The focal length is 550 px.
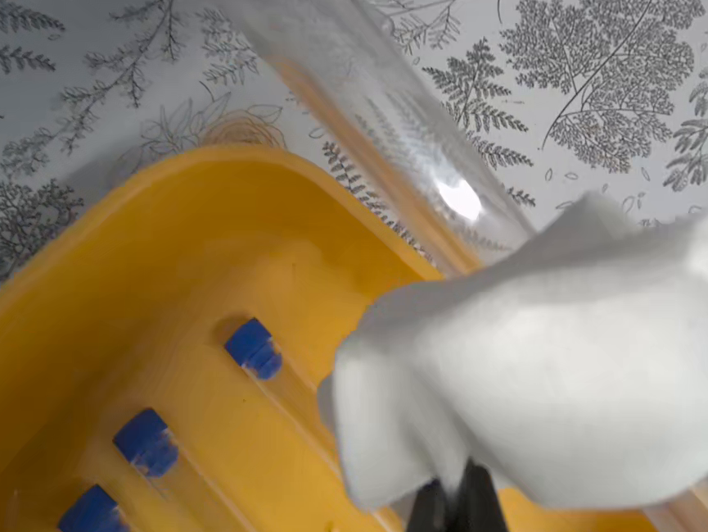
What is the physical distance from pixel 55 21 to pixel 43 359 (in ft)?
0.503

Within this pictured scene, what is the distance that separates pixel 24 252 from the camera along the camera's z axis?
251 millimetres

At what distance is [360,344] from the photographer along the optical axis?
97 millimetres

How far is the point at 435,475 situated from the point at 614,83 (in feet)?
0.835

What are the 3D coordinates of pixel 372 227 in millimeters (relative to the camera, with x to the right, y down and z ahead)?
(8, -13, 186)

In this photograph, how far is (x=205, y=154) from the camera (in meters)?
0.190

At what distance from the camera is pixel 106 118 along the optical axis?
26.3cm

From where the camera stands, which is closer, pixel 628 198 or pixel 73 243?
pixel 73 243

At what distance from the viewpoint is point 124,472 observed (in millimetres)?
230

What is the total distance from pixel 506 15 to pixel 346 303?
171 mm

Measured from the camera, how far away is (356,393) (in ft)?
0.319

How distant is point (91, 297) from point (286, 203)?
7.0 cm

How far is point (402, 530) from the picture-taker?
0.765 feet

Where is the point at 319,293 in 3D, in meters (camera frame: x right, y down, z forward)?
(-0.012, 0.009, 0.245)

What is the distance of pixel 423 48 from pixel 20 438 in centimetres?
22.3

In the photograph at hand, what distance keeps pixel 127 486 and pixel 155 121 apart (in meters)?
0.139

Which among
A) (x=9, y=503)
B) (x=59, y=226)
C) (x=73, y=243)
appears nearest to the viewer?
(x=73, y=243)

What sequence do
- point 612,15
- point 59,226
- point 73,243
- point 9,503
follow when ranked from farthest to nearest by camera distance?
point 612,15
point 59,226
point 9,503
point 73,243

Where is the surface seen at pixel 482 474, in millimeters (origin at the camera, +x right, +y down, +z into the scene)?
(21, 31, 92)

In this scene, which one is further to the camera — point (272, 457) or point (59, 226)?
point (59, 226)

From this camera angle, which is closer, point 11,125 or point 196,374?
point 196,374

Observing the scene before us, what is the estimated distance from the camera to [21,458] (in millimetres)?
224

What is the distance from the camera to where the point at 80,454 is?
9.09 inches
